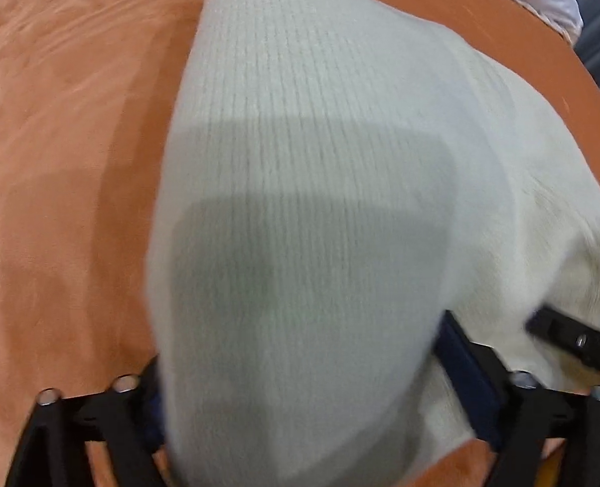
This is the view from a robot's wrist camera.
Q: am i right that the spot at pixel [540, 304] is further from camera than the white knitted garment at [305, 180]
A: Yep
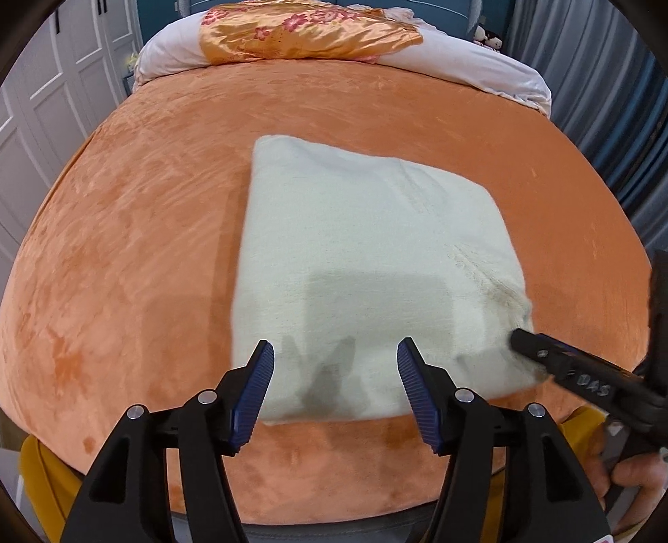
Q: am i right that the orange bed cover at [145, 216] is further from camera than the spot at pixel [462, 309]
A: Yep
